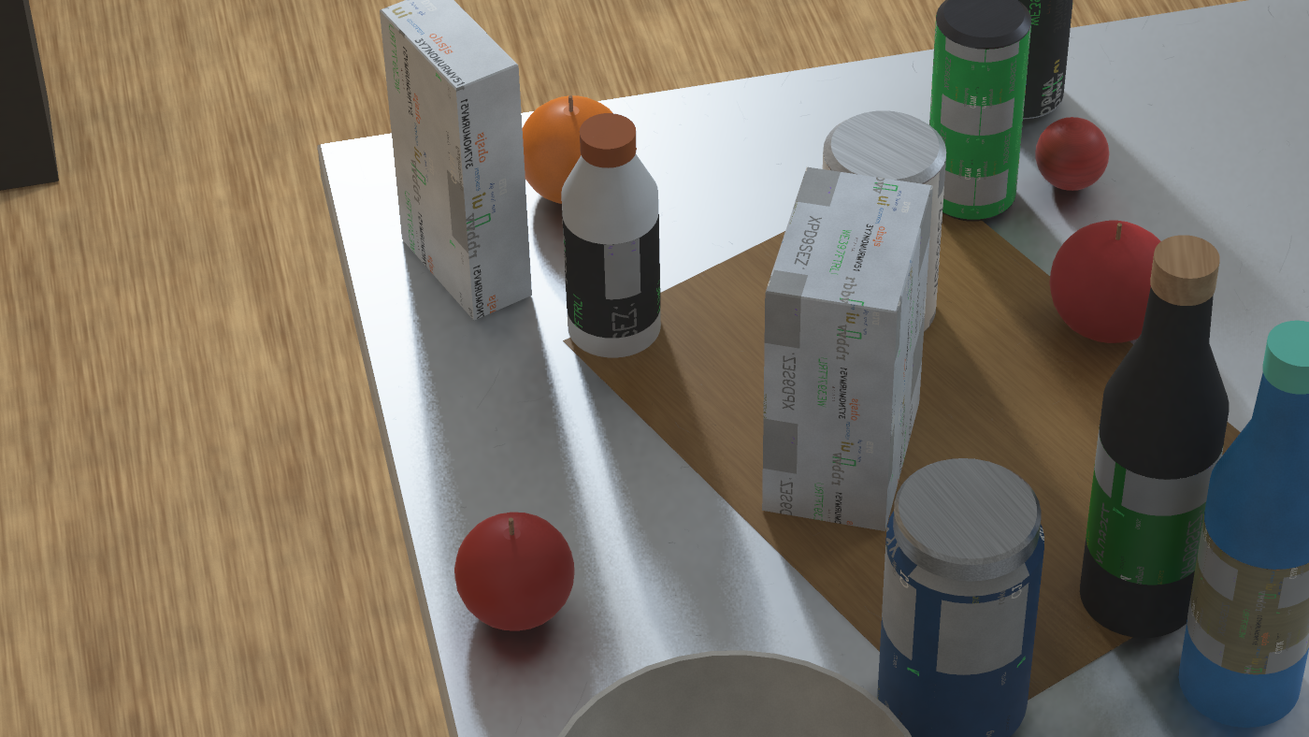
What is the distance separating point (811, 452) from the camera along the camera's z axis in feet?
5.076

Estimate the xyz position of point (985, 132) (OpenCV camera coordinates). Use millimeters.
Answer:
(187, -133, 1700)

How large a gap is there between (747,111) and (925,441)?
0.298 metres

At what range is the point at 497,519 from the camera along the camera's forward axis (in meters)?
1.513

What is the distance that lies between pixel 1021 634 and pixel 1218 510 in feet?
0.357

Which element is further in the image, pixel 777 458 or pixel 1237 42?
pixel 1237 42

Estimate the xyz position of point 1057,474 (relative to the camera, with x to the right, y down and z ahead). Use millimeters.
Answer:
(214, 56, 1603)

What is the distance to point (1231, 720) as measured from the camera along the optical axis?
1476 mm

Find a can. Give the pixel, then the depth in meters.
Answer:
[980,102], 1.685 meters

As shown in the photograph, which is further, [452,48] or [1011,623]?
[452,48]

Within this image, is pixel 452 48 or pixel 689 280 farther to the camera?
pixel 689 280

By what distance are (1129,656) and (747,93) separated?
0.489 m

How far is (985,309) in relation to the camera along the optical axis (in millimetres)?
1697

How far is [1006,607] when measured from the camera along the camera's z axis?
1392 millimetres

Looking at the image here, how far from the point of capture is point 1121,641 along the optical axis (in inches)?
59.78

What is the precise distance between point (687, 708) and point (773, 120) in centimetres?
48.9

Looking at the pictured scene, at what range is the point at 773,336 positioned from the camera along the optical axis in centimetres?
149.7

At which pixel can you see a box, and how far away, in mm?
(844, 347), 1491 mm

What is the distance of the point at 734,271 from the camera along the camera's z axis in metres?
1.723
